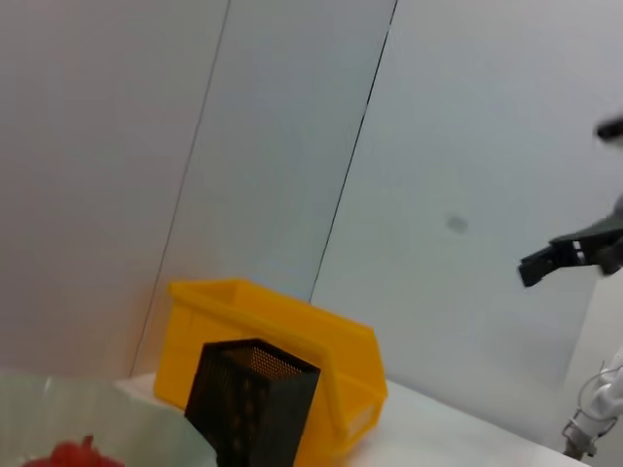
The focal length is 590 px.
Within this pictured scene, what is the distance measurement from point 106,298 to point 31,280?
0.297 feet

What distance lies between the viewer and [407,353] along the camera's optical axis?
0.940 meters

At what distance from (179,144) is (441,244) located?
477 mm

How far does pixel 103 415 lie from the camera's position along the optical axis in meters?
0.465

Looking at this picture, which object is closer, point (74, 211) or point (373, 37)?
point (74, 211)

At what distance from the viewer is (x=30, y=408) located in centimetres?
44.9

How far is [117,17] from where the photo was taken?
49.5 cm

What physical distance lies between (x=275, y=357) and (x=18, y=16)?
0.330 metres

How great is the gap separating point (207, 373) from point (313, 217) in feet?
1.605

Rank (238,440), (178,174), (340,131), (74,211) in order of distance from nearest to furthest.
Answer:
(238,440) → (74,211) → (178,174) → (340,131)

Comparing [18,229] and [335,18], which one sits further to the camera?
[335,18]

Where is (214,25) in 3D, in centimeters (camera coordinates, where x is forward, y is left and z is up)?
(59.7, 9.0, 21.1)

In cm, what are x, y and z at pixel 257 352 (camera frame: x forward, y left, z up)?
(52.4, 4.2, -10.3)

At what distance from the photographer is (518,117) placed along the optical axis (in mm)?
880

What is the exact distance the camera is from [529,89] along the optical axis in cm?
87.5

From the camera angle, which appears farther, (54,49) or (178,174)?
(178,174)

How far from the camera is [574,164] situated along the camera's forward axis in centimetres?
84.8

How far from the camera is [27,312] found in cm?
50.1

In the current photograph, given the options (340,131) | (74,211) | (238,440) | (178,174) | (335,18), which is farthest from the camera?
(340,131)

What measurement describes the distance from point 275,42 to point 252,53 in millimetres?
48

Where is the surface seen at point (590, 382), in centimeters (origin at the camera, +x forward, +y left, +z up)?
(202.9, -96.6, -49.8)

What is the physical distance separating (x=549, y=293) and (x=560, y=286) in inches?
0.68

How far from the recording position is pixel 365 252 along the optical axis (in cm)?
97.0
